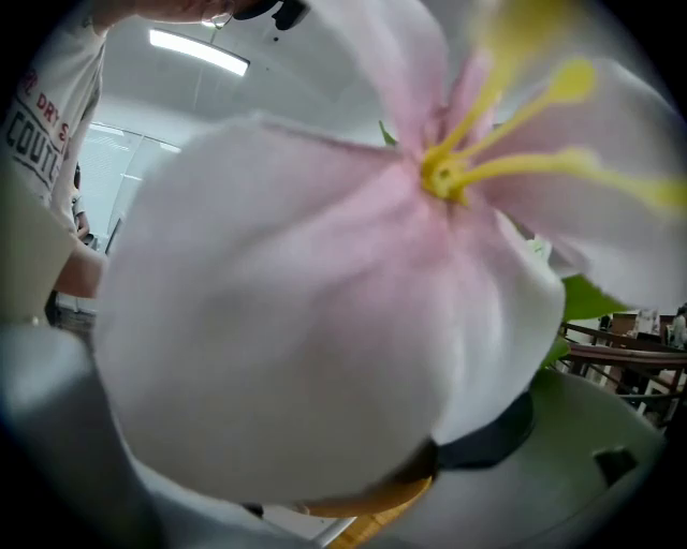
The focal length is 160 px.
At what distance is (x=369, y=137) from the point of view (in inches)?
46.45

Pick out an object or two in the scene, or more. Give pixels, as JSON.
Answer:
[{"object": "pink petal", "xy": [321, 300]}]
